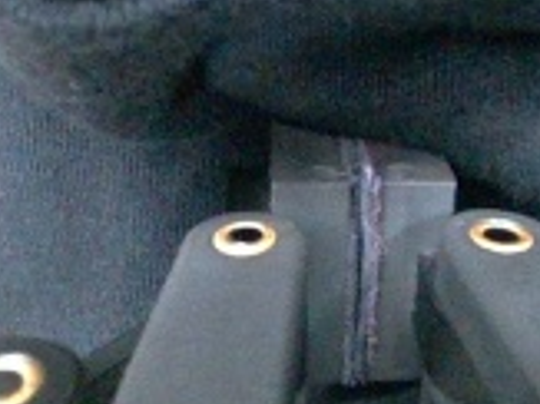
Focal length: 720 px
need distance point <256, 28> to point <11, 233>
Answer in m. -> about 0.046 meters
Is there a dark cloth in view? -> yes
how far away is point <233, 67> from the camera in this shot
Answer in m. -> about 0.093 meters
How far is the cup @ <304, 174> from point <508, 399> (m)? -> cup not visible
